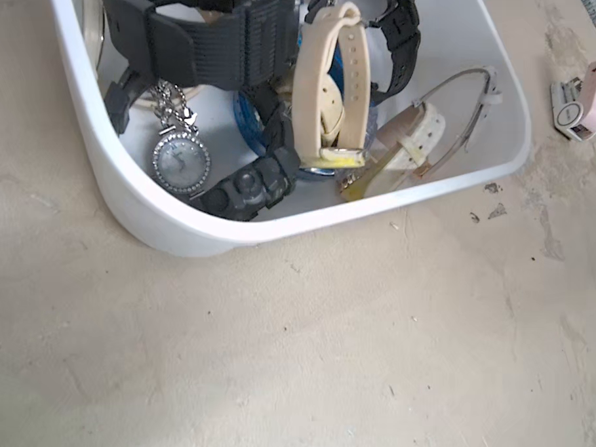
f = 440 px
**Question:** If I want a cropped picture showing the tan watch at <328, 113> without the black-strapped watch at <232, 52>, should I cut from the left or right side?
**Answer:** left

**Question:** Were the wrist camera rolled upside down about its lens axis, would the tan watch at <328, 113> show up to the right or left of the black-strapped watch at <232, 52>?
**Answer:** left

